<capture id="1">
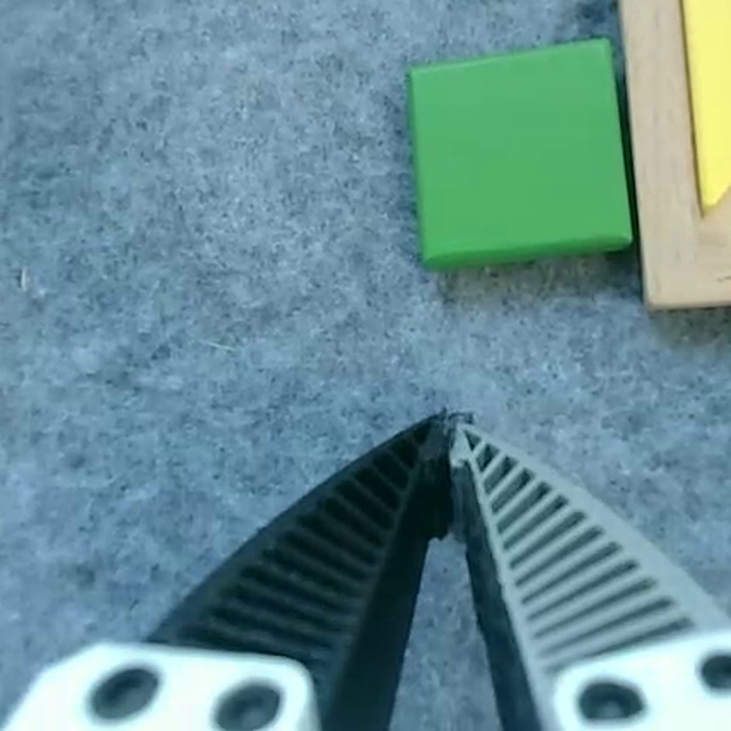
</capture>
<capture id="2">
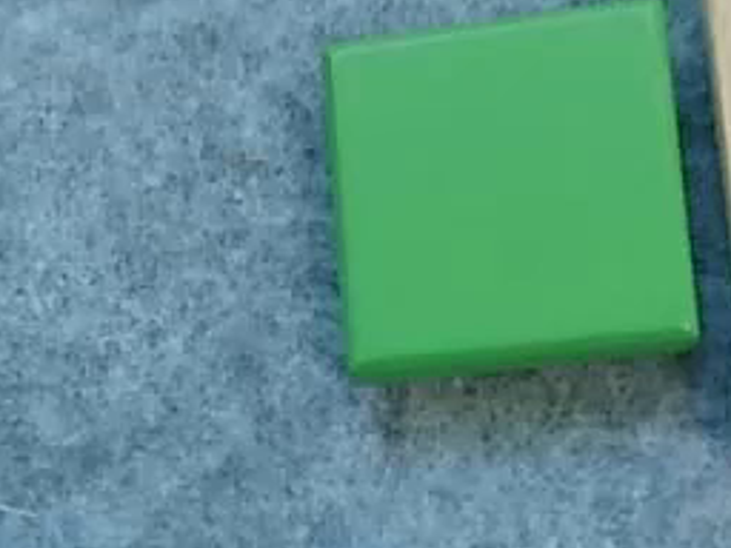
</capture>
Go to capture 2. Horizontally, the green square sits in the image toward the right.
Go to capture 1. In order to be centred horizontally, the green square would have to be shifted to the left.
